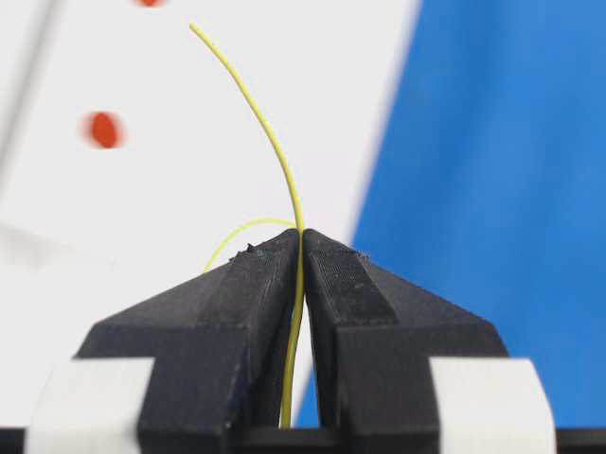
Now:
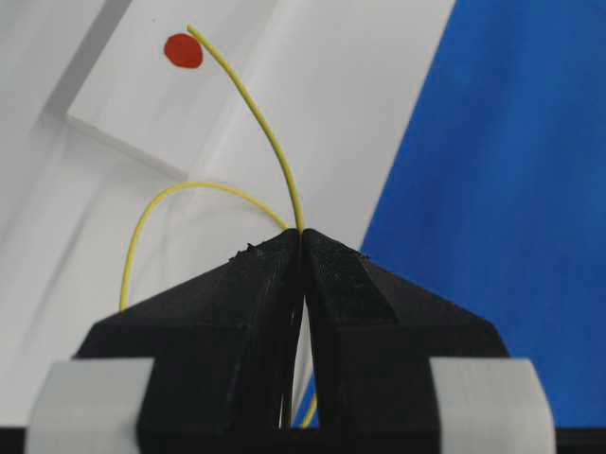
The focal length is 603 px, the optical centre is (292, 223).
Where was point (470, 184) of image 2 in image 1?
[444, 207]
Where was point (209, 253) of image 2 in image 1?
hidden
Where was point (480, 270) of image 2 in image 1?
[458, 298]
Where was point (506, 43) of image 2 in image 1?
[481, 36]
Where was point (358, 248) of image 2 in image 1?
hidden
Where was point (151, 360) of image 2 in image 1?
on the gripper
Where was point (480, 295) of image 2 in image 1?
hidden
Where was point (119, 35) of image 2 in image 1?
[27, 126]
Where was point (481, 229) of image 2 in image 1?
[458, 254]
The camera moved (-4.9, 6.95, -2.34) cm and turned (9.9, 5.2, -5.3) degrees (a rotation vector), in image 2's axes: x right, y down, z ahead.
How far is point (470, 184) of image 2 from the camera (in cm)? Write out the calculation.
In image 1: (444, 207)
Lens distortion: small
With the camera's turn undone = (444, 207) rotated by (-9.9, -5.2, 5.3) degrees = (384, 323)
Shift in y = 323 - 184 = 139 px
Pixels from centre = 323 - 223 = 100 px
Depth = (focal length * move down - pixels from centre * move ahead) / shift = (603 * 6.95 - 100 * (-2.34)) / 139 = (4190.85 - (-234)) / 139 = 4424.85 / 139 = 31.8 cm
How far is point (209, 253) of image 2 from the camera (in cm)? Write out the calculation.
In image 1: hidden, so can't triangulate
Depth ≈ 26.7 cm
